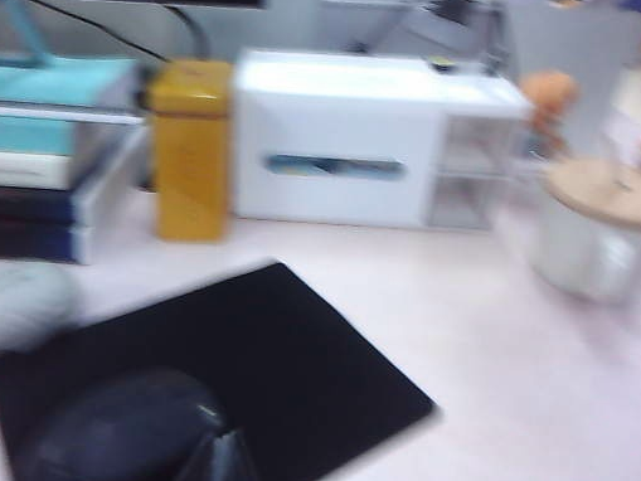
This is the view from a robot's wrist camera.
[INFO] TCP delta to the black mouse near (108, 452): left by 2.8 inches, down by 6.1 inches, forward by 4.2 inches
